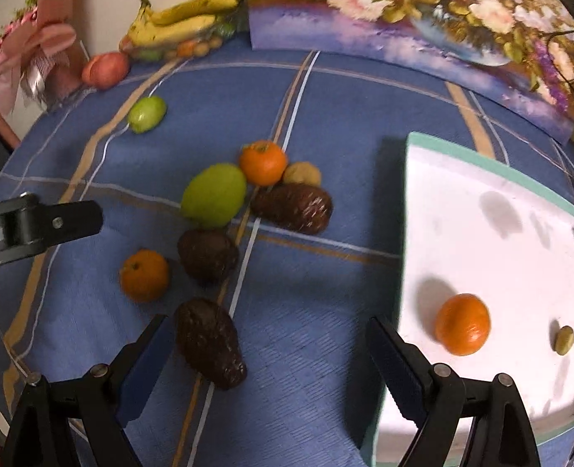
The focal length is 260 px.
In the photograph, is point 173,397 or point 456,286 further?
point 456,286

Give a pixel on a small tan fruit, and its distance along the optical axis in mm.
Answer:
[301,174], 173 mm

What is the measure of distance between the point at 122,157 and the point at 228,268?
0.19 metres

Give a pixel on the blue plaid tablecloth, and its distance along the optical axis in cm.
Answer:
[311,419], 12.1 cm

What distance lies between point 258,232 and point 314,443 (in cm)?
14.5

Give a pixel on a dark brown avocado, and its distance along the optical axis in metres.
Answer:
[209, 344], 0.120 metres

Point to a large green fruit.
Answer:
[213, 195]

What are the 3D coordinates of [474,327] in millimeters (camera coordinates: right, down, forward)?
(108, 51, 108)

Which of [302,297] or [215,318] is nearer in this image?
[215,318]

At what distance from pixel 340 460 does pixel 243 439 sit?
0.203 ft

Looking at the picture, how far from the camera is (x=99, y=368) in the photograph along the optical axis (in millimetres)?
58

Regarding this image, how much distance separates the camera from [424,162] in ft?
0.63

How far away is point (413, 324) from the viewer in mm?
142

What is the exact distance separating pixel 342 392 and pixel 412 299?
0.242 feet

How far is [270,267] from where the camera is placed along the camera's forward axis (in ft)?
0.54

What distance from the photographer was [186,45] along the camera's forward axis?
30.1 centimetres

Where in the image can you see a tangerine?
(144,276)

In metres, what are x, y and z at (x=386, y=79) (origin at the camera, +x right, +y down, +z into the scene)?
(0.127, -0.191, 0.258)

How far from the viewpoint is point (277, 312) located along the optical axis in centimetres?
15.2

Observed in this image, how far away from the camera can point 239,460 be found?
10.8cm

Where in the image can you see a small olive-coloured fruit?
[563,339]

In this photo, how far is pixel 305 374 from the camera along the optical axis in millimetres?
134

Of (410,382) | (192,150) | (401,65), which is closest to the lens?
(410,382)
